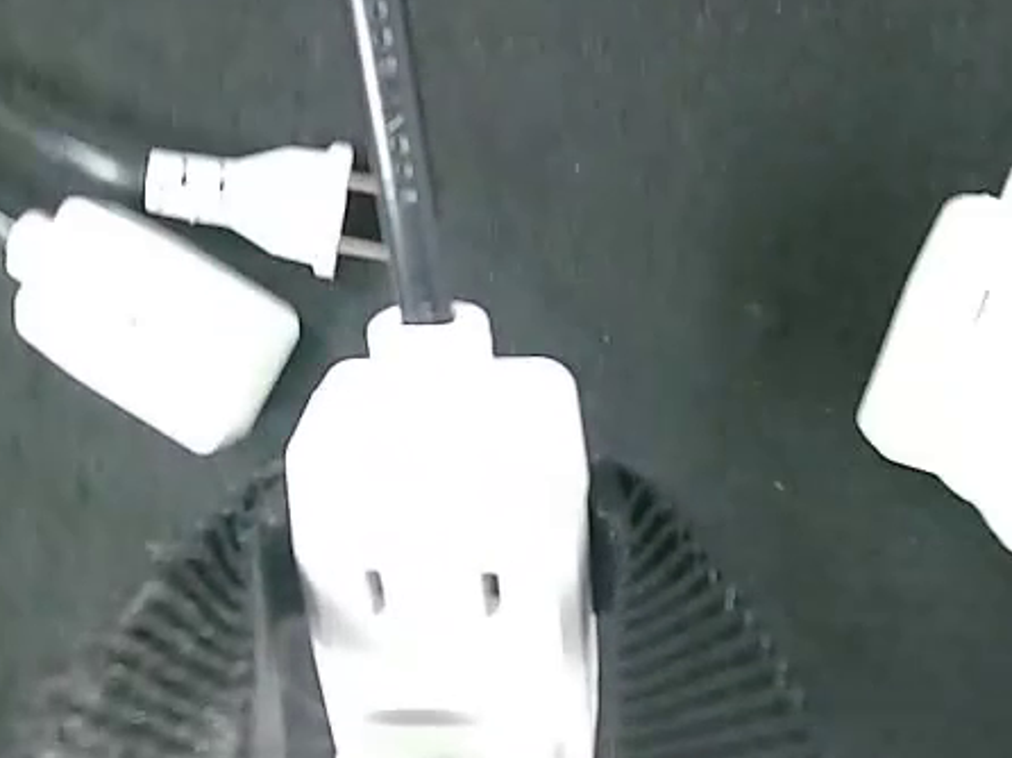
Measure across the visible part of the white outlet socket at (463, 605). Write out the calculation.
Real size ≈ 3.2 cm
Opposite edges: (308, 613), (591, 600)
Size in the image = √((591 − 308)² + (613 − 600)²) = 283 px
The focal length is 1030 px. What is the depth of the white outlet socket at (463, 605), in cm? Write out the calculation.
Depth = focal length × real size ÷ size in the image = 1030 × 3.2 ÷ 283 = 11.6 cm
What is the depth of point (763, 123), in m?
0.19
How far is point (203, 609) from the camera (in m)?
0.10
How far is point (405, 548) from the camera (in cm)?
11.1
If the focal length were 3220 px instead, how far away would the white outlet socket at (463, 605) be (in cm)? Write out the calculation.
Depth = focal length × real size ÷ size in the image = 3220 × 3.2 ÷ 283 = 36.4 cm
